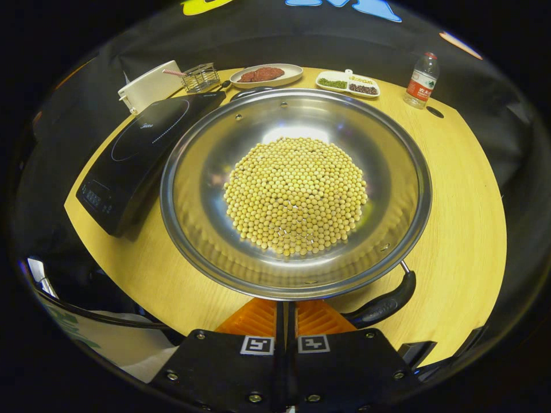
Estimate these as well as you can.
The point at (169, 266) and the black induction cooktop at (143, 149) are 217 millimeters apart.
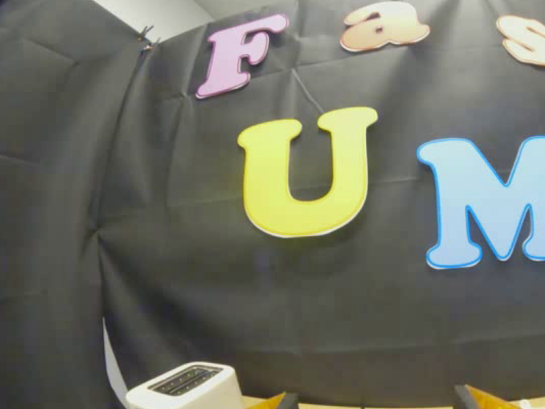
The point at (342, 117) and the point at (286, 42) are 417 millimeters apart.
